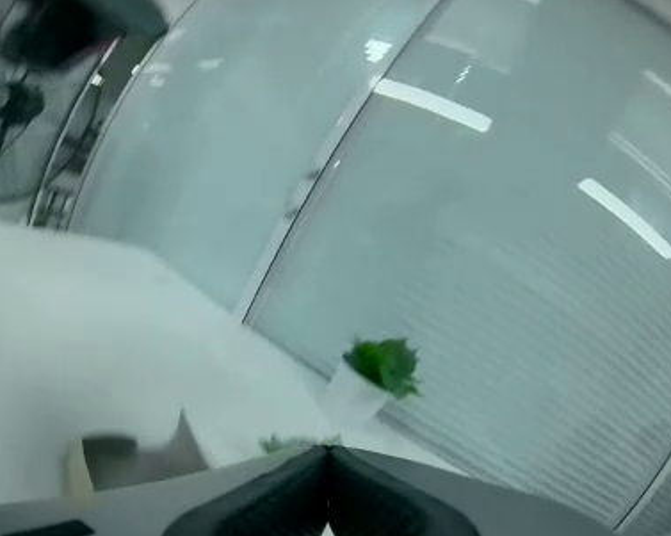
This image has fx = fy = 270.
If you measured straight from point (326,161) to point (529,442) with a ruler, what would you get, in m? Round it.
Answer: About 0.73 m.
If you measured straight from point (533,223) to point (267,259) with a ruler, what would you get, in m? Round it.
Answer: About 0.56 m.
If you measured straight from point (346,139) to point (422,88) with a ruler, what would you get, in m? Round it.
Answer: About 0.21 m.
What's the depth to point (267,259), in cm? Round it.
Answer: About 60 cm.
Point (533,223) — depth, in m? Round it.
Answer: About 0.45 m.
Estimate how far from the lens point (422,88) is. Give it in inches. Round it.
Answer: About 22 in.
